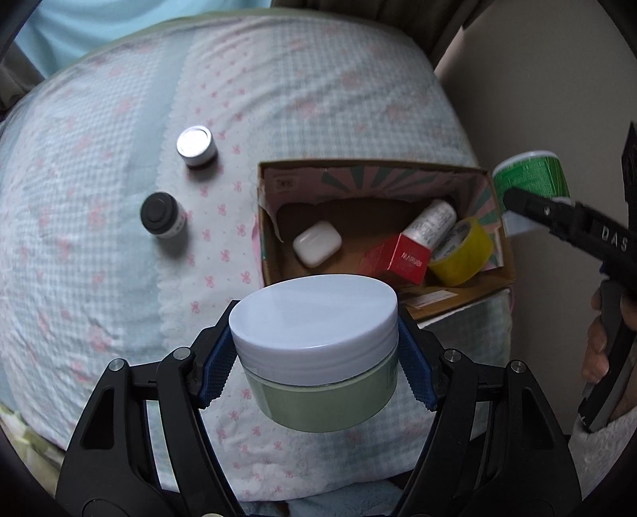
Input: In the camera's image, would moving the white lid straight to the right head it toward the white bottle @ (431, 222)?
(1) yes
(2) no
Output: 1
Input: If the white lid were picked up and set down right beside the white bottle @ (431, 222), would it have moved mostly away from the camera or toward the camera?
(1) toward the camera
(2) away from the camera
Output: 2
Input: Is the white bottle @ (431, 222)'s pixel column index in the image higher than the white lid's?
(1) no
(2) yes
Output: 2
